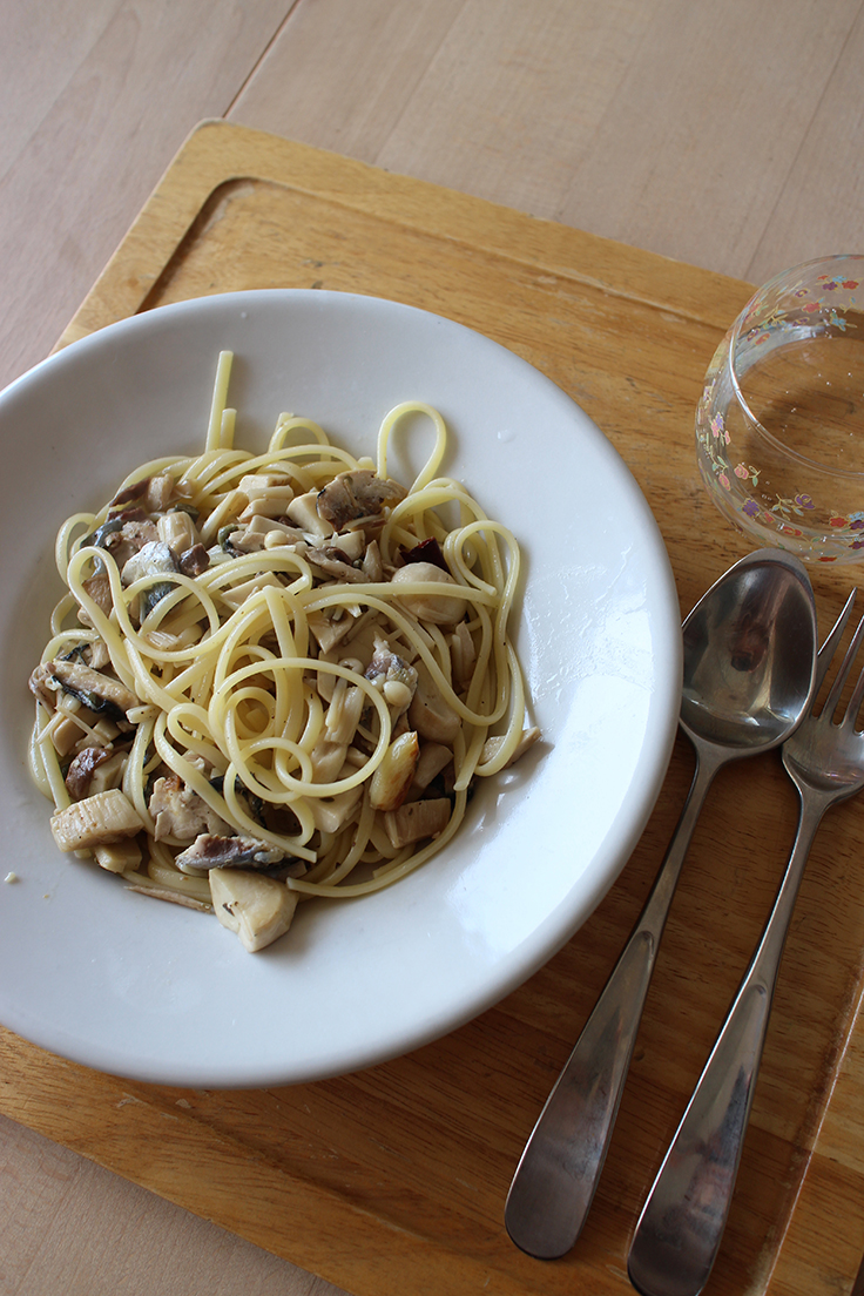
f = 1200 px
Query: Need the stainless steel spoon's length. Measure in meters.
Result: 0.185 meters
